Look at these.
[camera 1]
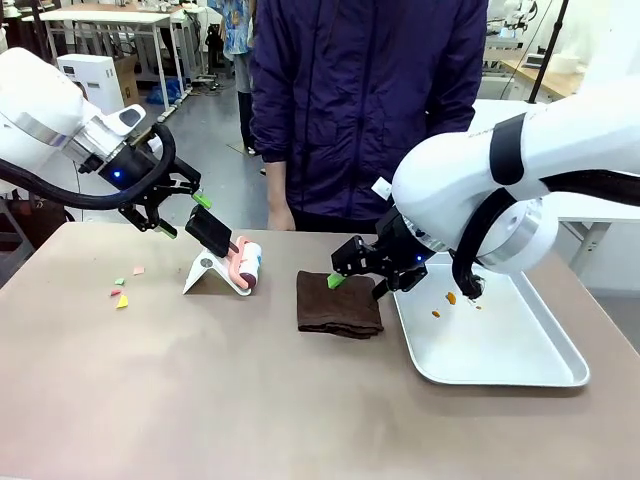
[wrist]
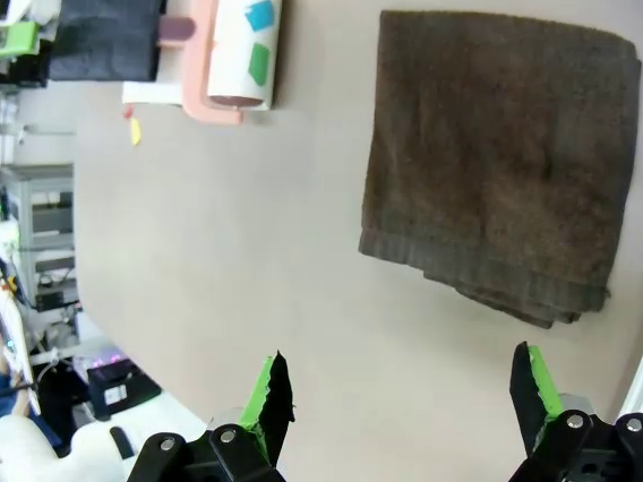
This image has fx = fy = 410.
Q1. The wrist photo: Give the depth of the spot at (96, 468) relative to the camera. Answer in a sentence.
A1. From where the picture was taken, the spot at (96, 468) is about 46.3 cm away.

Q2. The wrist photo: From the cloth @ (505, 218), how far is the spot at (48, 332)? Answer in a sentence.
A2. Measured point to point, the cloth @ (505, 218) and the spot at (48, 332) are 217.0 cm apart.

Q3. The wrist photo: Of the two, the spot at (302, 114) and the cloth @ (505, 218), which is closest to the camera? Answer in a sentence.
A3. Of the spot at (302, 114) and the cloth @ (505, 218), the lower depth value goes to the cloth @ (505, 218).

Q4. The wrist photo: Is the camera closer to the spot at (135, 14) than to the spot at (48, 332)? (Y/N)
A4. Y

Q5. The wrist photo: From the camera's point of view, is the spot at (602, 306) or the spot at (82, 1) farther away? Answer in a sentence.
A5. For the spot at (82, 1) versus the spot at (602, 306), the deeper object is the spot at (82, 1).

